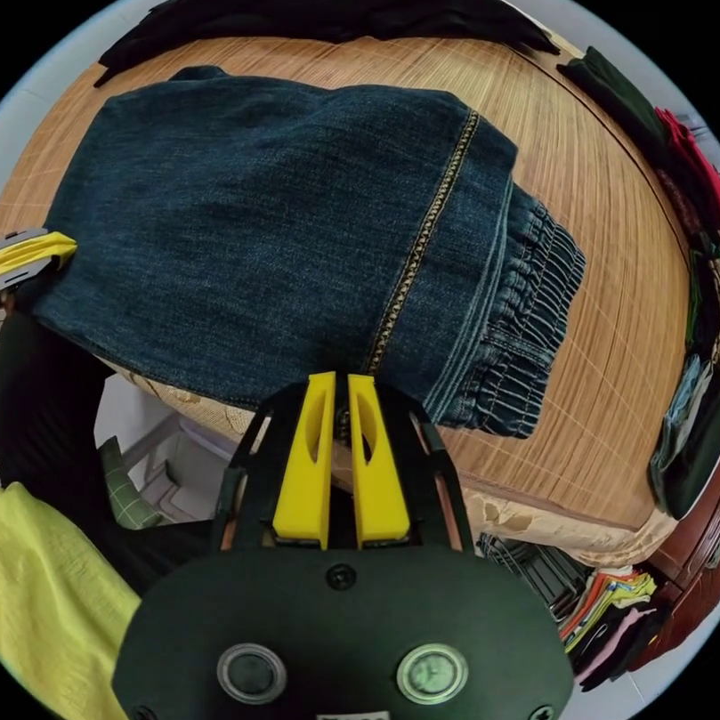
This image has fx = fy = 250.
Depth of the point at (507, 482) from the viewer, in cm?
Looks like 19.6 centimetres.
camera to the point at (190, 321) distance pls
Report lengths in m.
Its depth is about 0.151 metres.
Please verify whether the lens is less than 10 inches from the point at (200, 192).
yes
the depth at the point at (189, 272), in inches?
It's about 5.8 inches away.
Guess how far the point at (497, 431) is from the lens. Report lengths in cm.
Approximately 15.5 centimetres.
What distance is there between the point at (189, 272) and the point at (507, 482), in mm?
Around 324 millimetres.
